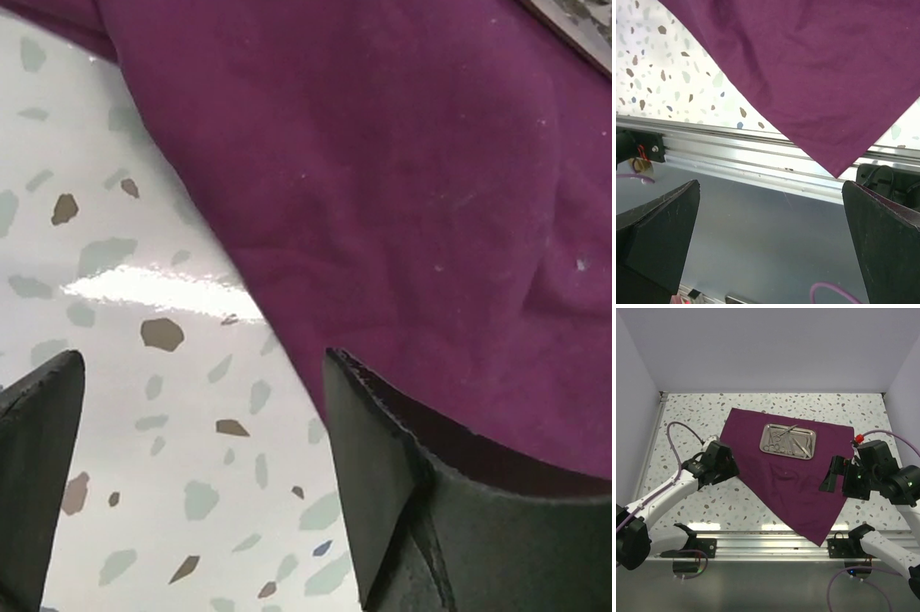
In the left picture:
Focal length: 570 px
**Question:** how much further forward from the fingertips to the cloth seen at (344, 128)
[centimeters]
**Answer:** 10.5 centimeters or so.

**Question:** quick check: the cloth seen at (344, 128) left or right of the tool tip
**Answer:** It's right for the cloth seen at (344, 128).

